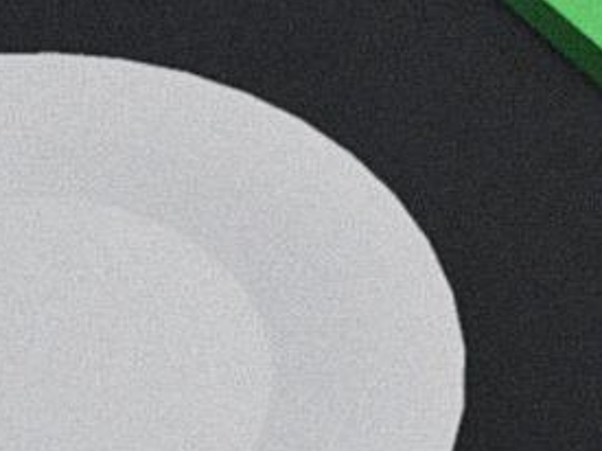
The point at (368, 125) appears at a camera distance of 62.3 cm.
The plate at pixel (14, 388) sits 52.6 cm from the camera.
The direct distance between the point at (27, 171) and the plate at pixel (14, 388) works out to 8.8 cm.
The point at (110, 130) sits 59.6 cm from the camera.
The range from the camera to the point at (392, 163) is 61.1 cm.
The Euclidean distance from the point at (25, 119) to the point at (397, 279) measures 13.5 cm.
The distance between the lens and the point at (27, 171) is 58.8 cm.
